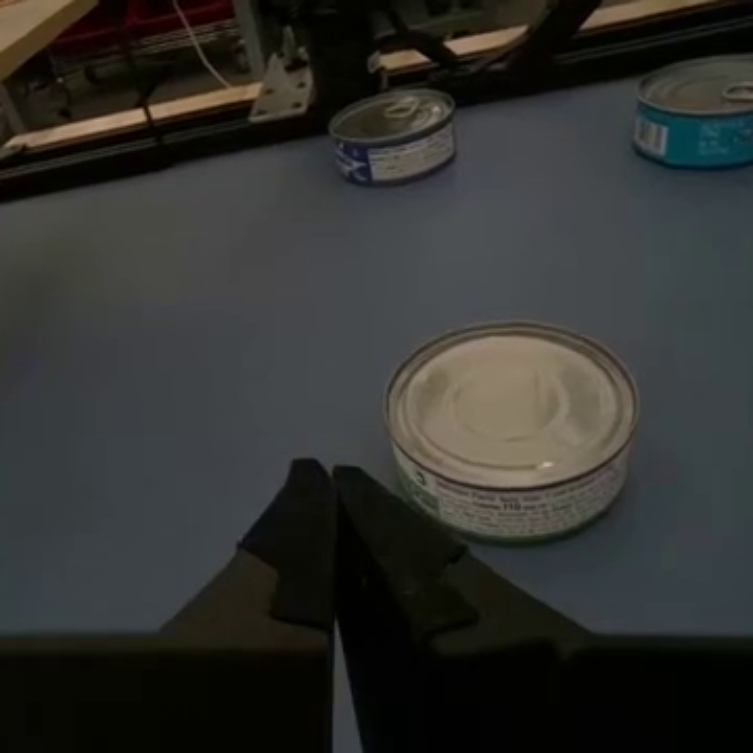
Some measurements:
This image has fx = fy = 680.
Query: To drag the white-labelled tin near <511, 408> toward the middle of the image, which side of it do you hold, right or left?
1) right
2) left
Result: 2
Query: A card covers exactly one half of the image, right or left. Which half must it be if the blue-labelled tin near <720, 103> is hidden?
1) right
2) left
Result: 1
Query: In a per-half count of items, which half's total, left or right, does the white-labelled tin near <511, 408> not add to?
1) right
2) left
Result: 2
